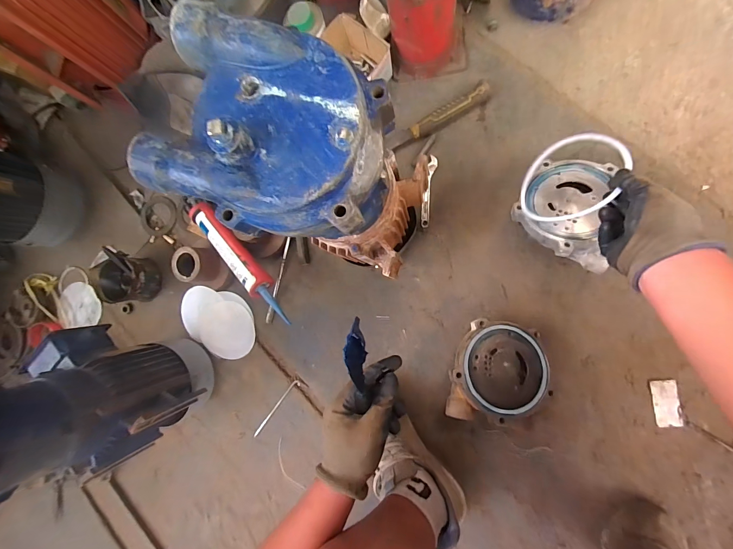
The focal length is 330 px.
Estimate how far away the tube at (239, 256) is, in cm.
66.3
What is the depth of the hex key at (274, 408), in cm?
70.2
